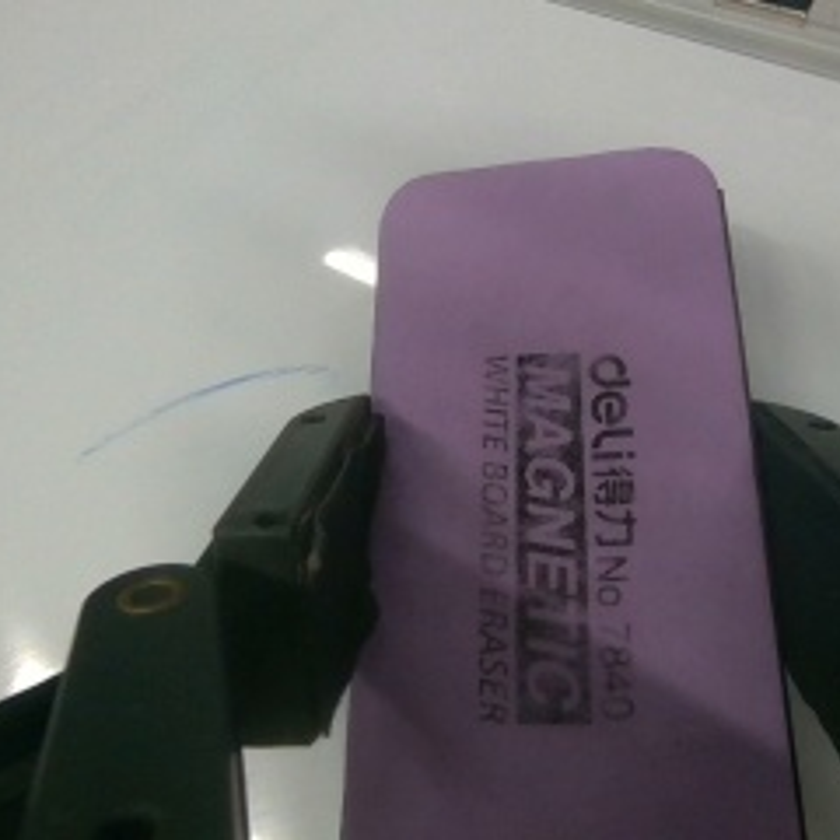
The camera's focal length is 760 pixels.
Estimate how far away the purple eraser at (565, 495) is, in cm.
8.6
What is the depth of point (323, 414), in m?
0.093
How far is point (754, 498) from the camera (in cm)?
8.4
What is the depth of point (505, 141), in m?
0.150
